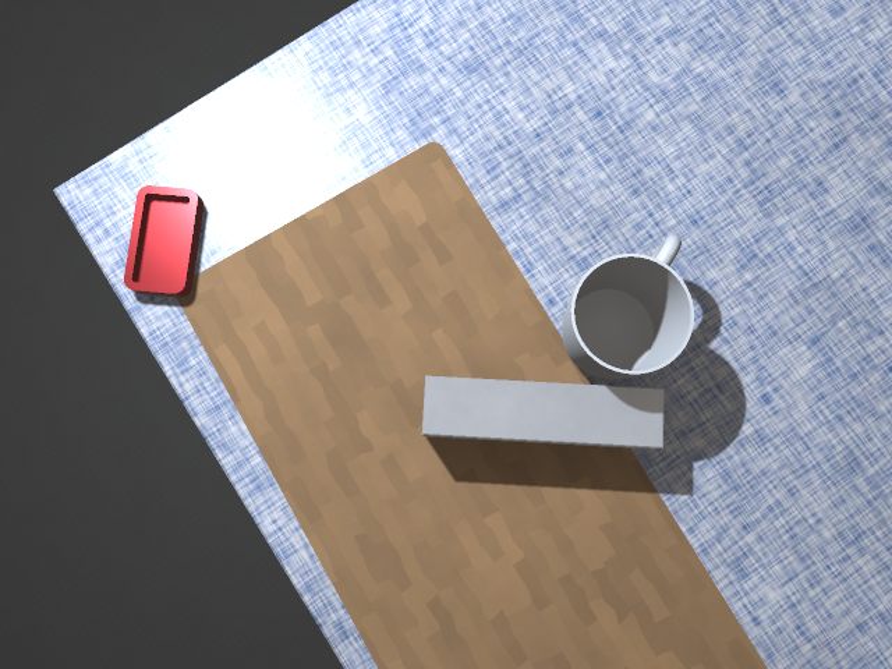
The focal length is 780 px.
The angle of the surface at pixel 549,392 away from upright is 90°.
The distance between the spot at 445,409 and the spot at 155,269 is 226 millimeters.
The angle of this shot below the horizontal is 81°.
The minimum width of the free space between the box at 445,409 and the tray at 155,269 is 176 millimeters.
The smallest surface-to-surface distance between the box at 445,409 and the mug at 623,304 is 5 millimeters.
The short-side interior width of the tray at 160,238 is 31 millimeters.
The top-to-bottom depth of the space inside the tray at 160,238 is 8 millimeters.
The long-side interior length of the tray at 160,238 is 63 millimeters.
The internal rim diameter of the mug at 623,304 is 67 millimeters.
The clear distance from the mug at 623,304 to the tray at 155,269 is 253 millimeters.
